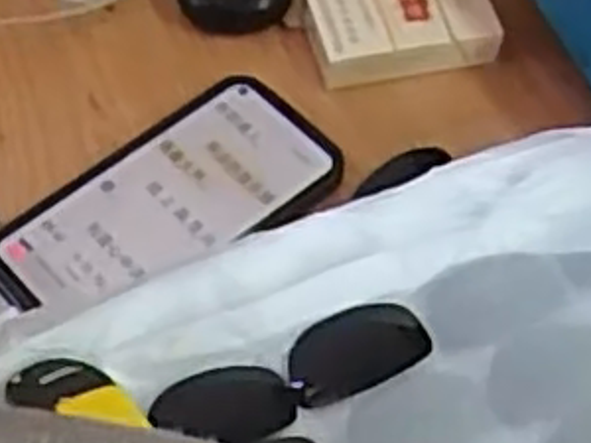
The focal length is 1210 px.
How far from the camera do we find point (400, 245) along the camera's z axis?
1.515 ft

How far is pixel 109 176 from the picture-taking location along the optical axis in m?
0.568

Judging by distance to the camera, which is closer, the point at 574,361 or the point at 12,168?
the point at 574,361

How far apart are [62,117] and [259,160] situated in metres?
0.109

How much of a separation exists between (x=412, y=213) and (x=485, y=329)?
0.052 metres

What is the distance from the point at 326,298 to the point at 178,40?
0.770 feet

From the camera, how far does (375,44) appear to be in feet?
1.997

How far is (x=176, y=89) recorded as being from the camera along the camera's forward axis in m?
0.624

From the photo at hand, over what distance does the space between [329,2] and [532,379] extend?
0.251 metres

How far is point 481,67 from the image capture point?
0.619 m

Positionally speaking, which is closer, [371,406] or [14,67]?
[371,406]

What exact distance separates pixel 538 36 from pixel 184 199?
0.659ft

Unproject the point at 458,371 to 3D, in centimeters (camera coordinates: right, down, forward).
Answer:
(6.0, 5.5, 45.1)

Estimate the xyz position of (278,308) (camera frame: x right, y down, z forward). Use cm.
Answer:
(-0.6, 3.2, 44.4)

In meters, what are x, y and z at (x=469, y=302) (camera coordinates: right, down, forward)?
(0.066, 0.031, 0.468)

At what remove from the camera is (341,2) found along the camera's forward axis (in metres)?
0.622

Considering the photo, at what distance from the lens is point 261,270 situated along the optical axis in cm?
44.2

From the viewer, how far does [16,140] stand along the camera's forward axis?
60.0 cm

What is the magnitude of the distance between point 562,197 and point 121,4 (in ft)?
0.885

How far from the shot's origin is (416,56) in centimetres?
61.6

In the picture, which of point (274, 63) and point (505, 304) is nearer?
point (505, 304)
